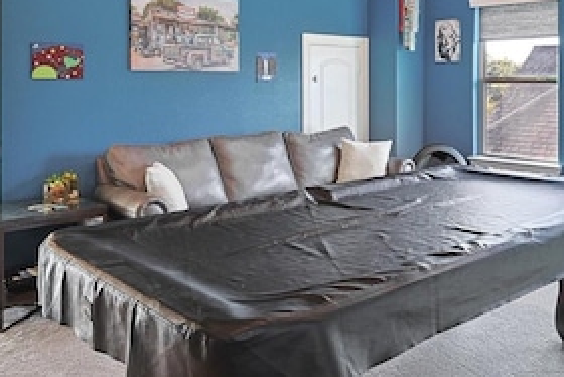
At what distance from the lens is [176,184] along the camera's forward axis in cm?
435

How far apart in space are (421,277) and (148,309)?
786 millimetres

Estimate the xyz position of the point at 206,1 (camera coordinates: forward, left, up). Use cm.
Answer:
(505, 61, 157)

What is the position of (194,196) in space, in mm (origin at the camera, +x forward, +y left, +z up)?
(4580, 589, -29)

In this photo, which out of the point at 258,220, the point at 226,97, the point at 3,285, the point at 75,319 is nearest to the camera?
the point at 75,319

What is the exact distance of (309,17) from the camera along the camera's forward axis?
5650mm

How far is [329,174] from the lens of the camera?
210 inches

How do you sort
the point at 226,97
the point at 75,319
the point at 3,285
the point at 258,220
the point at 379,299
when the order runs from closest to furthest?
1. the point at 379,299
2. the point at 75,319
3. the point at 258,220
4. the point at 3,285
5. the point at 226,97

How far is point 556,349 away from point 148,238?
83.9 inches

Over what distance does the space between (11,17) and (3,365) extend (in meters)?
2.15

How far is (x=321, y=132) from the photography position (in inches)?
224

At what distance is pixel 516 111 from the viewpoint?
5.41 metres

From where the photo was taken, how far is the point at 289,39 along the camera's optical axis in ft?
18.2

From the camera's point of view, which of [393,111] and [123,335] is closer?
[123,335]

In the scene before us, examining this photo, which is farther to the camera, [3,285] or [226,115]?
[226,115]

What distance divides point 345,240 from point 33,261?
112 inches

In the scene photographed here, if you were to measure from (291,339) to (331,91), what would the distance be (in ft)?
14.8

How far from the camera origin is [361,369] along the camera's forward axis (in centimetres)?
176

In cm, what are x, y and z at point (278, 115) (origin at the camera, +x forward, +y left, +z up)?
(563, 1, 68)

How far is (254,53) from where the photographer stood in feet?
17.7

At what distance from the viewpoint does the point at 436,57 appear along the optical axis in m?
5.99

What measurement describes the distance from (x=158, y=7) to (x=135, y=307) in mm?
3517

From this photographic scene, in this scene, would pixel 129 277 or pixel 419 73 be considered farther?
pixel 419 73
